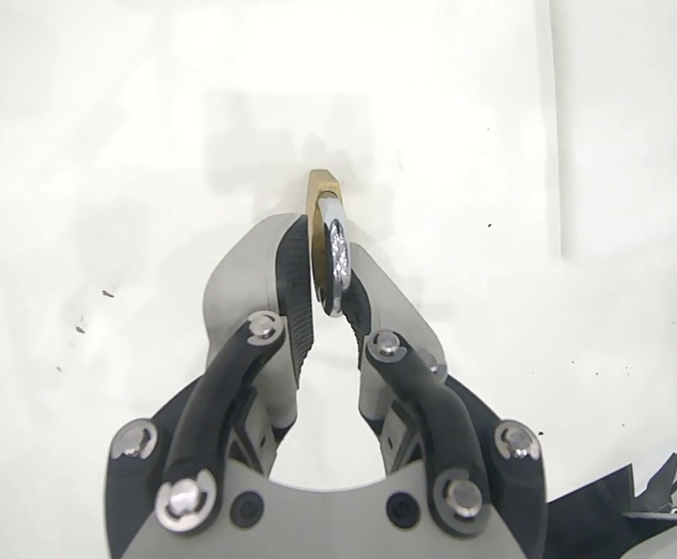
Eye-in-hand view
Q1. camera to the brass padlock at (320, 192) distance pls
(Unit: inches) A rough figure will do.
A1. It's 5 in away.

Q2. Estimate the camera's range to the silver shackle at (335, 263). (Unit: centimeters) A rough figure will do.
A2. 11 cm.

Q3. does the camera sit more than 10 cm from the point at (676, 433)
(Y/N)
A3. Y

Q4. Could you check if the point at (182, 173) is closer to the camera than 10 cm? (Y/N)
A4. N

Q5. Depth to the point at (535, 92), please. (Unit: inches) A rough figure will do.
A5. Estimated at 6 in.

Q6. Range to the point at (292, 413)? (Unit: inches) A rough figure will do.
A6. 4 in, roughly.

